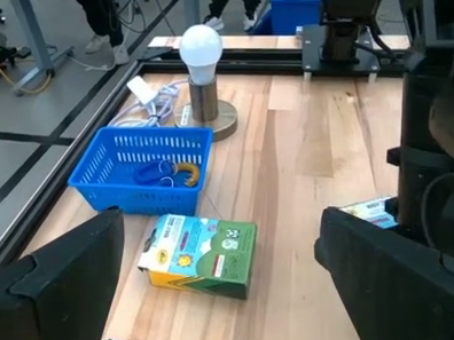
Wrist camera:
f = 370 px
Horizontal direction for moving the blue bin near x=124, y=148 to the box near x=197, y=251? (left/right)
right
In the image, is the blue bin near x=124, y=148 down or up with respect to the box near x=197, y=251?
up
